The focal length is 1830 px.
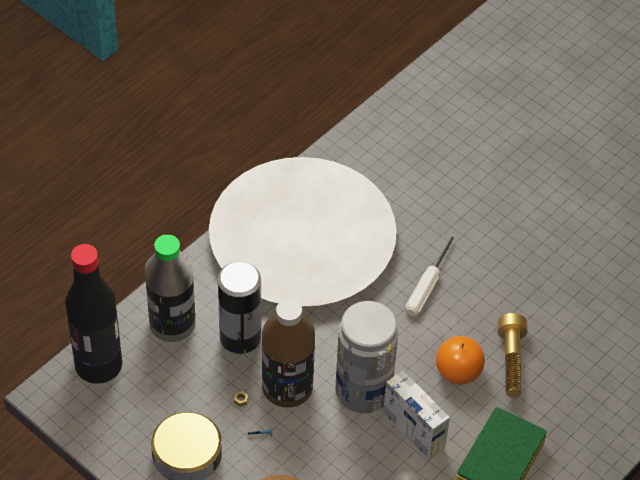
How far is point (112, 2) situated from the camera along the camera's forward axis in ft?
10.994

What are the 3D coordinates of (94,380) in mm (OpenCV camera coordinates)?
(-281, 175, 2285)

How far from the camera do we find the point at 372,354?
2167 millimetres

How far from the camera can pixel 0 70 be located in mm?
3422

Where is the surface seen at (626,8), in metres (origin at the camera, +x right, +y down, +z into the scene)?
(0.453, -0.342, 2.707)

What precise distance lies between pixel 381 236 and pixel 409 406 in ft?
0.992

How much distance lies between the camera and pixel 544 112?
101.59 inches

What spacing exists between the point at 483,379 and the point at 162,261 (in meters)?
0.433

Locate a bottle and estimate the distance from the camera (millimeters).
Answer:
(170, 291), 2243 millimeters

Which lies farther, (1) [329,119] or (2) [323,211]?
(1) [329,119]

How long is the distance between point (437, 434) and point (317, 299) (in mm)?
264

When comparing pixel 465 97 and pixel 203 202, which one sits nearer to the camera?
pixel 465 97

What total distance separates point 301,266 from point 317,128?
0.983 metres

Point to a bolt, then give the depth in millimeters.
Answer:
[512, 336], 2315 millimeters

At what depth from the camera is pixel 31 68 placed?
3427 mm

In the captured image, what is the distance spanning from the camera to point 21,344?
10.023ft

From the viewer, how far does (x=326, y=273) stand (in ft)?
7.865

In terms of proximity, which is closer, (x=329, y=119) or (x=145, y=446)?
(x=145, y=446)

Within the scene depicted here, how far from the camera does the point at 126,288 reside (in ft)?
10.266
